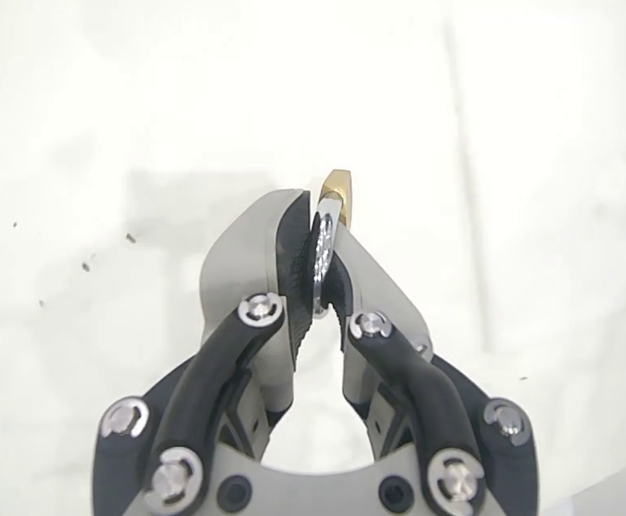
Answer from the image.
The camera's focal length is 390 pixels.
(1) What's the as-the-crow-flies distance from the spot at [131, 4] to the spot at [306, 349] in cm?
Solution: 18.5
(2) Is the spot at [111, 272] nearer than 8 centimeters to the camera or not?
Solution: no
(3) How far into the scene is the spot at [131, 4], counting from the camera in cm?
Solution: 15.6
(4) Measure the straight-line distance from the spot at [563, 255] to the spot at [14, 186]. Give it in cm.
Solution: 30.4
